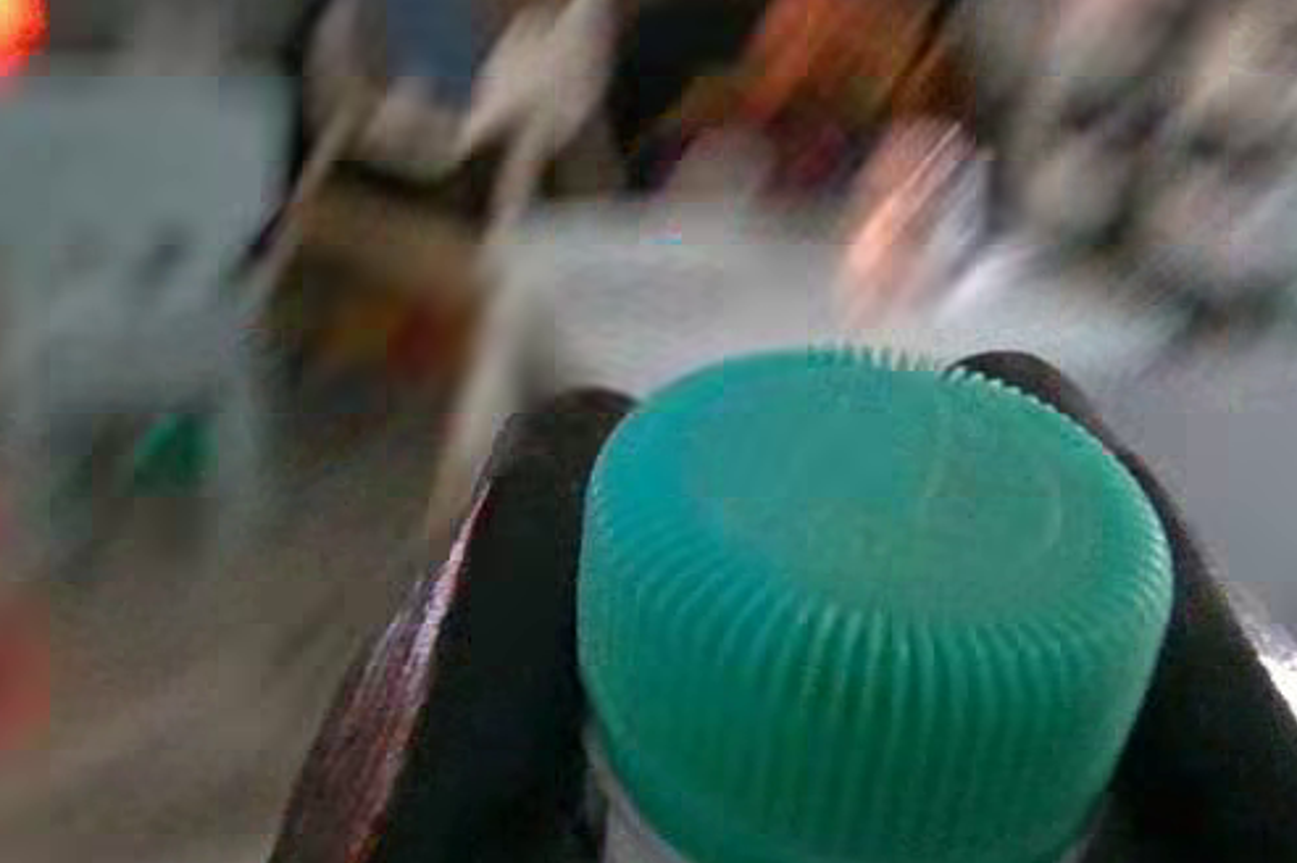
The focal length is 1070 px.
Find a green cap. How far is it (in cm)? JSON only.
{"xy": [877, 582], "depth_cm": 5.7}
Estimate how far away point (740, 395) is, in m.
0.070
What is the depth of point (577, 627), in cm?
6.2
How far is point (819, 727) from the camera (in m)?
0.054
